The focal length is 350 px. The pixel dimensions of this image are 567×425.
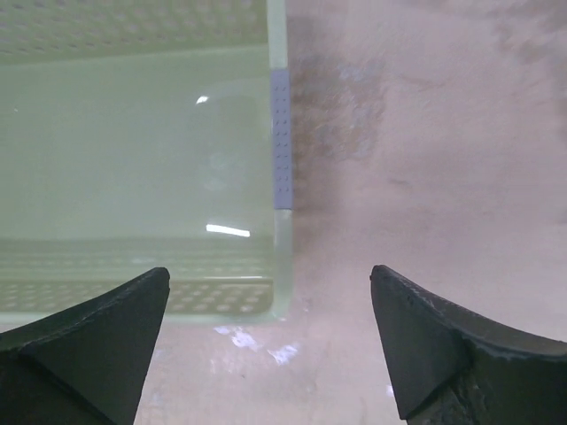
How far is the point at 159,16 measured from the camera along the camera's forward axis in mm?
237

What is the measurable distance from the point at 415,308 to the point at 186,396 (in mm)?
258

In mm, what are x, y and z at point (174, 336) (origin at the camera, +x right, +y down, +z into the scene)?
(-96, 103, 290)

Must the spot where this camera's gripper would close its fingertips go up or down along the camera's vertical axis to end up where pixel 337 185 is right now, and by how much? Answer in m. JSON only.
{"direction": "up", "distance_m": 0.049}

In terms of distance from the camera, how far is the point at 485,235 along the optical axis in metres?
0.26

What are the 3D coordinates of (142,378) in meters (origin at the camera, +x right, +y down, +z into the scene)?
(-0.052, 0.058, 0.121)

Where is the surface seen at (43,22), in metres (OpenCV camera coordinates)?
(-0.173, -0.137, 0.242)

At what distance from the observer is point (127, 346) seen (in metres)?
0.11

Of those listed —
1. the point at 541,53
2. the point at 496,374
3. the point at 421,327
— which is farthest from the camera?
the point at 541,53

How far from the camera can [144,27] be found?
249mm

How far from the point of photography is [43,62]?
11.53 inches

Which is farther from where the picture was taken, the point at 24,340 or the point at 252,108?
the point at 252,108

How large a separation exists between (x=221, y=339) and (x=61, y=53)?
27.1 centimetres

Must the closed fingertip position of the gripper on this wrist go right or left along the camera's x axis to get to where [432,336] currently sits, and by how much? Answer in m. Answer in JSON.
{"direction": "right", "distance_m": 0.046}

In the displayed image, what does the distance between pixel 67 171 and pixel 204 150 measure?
0.12 m

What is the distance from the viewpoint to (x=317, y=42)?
0.27 meters

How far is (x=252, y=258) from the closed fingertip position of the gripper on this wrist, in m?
0.14

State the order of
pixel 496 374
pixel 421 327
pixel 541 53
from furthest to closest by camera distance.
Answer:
pixel 541 53 → pixel 421 327 → pixel 496 374

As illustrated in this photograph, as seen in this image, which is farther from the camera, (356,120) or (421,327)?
(356,120)

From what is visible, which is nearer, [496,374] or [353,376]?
[496,374]

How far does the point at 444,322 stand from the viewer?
0.09 m

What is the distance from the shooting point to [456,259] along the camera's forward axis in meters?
0.26

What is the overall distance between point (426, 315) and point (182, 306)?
165 millimetres

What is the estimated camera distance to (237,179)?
281mm

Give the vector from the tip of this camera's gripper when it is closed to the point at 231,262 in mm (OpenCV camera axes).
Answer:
(-38, 14, 134)

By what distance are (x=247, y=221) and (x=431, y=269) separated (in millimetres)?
150

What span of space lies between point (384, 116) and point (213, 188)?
14.9 centimetres
